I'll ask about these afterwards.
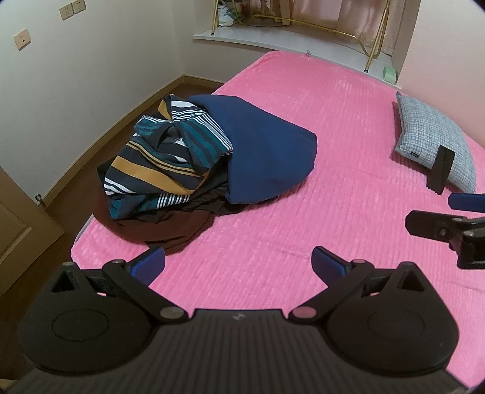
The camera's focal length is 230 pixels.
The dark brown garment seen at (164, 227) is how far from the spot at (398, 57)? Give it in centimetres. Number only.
165.3
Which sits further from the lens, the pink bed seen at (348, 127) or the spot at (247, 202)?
pink bed seen at (348, 127)
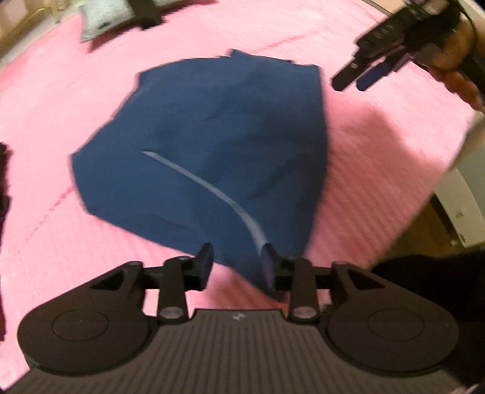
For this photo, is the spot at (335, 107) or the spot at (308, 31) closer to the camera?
spot at (335, 107)
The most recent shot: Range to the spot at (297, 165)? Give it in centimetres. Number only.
30.0
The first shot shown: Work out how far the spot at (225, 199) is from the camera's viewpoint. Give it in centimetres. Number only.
55.8
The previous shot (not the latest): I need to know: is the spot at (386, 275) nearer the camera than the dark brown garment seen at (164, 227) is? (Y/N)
Y.
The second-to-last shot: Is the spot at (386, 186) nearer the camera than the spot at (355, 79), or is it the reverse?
spot at (386, 186)
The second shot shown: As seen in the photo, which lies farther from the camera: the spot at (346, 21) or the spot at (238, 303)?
spot at (346, 21)
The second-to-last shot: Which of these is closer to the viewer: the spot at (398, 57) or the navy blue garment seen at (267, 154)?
navy blue garment seen at (267, 154)
